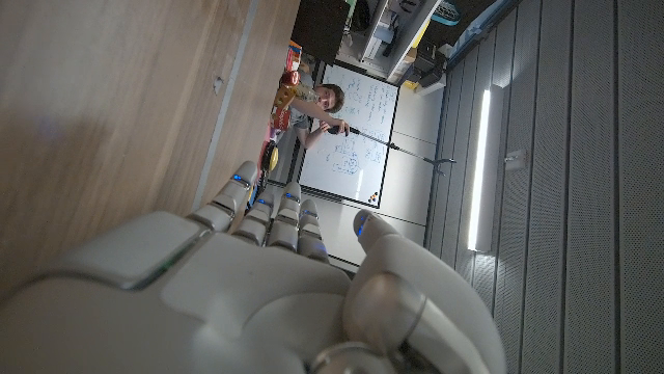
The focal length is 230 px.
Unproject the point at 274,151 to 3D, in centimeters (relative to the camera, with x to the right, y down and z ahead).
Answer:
(-16.5, -11.9, 71.4)

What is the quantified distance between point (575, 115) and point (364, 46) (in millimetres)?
1762

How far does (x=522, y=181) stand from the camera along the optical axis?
157.6 centimetres

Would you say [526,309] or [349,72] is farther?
[349,72]

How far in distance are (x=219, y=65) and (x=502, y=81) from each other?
8.048 ft

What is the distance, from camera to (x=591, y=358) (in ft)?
3.462

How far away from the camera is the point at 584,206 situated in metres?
1.208

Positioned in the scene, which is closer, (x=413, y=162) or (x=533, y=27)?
(x=533, y=27)

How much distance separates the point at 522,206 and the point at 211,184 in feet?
6.300

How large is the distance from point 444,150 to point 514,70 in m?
0.850

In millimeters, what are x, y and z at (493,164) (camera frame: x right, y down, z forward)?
(1296, -202, 1797)

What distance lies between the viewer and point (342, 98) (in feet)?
5.592

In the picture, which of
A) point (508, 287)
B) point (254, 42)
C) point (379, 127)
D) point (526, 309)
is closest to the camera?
point (254, 42)

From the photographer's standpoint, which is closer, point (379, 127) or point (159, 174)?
point (159, 174)

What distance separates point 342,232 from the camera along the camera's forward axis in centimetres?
232.8

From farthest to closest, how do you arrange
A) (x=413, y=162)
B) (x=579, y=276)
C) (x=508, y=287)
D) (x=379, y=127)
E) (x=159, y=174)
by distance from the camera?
(x=413, y=162), (x=379, y=127), (x=508, y=287), (x=579, y=276), (x=159, y=174)

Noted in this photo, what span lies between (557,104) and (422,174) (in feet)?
4.025

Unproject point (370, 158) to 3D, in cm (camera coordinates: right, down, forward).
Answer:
(41.8, -30.4, 221.2)

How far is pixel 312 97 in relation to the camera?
111.0cm

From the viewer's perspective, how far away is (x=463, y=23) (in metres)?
2.127

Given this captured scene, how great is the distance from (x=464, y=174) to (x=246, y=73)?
2290 millimetres

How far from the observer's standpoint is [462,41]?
2.440 metres

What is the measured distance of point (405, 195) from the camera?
98.64 inches
